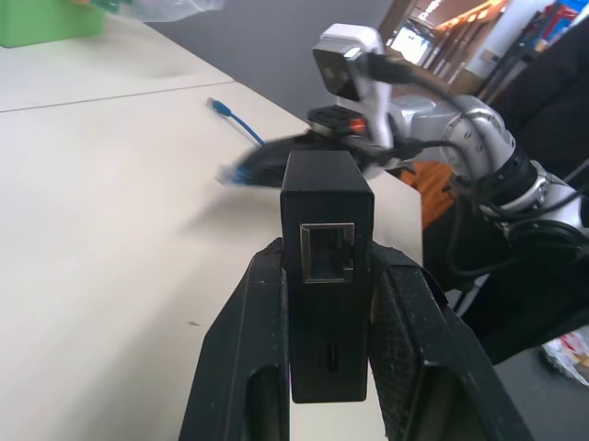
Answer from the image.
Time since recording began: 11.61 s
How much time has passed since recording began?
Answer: 11.61 seconds have passed since recording began.
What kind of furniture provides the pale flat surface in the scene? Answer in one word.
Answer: Table
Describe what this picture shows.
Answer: A black gripper holds a dark rectangular object over a pale tabletop, with another robot arm, a blue cable end and part of a green object in view.
What's the straight distance from the small black box at <328, 277> over to the spot at pixel <403, 141>?
Answer: Around 25cm
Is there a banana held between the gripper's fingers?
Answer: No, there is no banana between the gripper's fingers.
